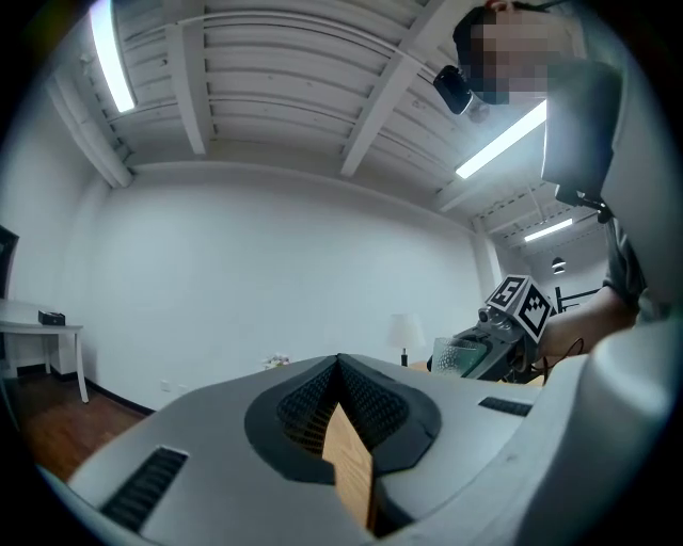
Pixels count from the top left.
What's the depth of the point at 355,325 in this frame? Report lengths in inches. approx. 58.0 inches
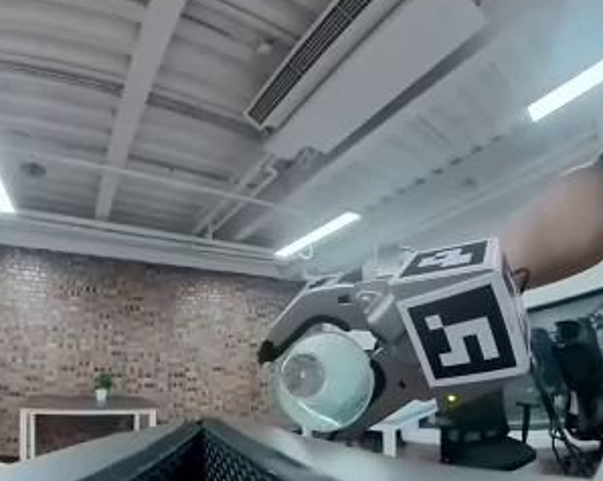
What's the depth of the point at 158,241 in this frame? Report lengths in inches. approx. 126.6 inches
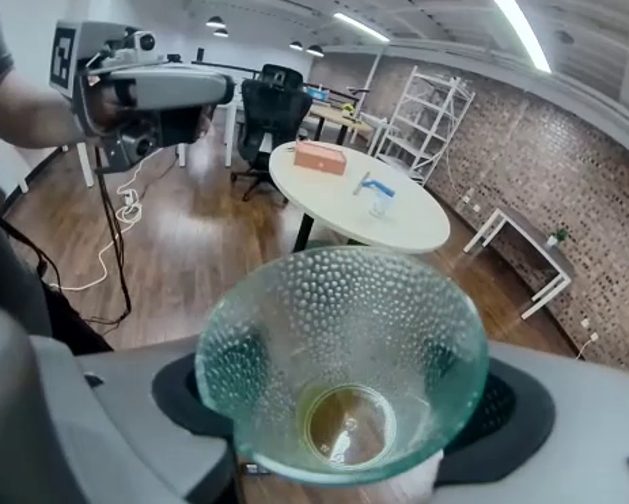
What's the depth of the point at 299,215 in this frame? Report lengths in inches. approx. 74.4 inches
